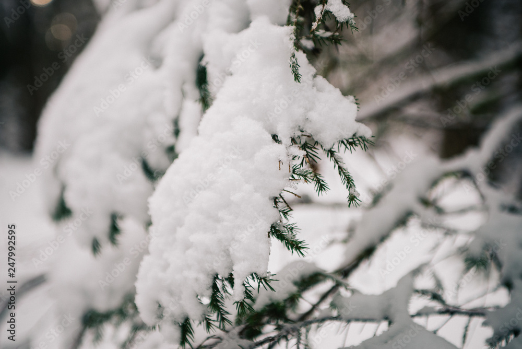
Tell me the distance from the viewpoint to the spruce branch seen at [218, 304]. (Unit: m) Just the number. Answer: 0.314
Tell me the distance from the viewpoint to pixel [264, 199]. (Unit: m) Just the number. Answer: 0.289
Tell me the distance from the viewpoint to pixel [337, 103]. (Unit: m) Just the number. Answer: 0.298
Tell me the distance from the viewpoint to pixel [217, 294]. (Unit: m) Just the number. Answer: 0.317
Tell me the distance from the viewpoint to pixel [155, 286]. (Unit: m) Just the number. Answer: 0.336
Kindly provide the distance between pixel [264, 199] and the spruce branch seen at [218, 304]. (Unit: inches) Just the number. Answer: 5.1
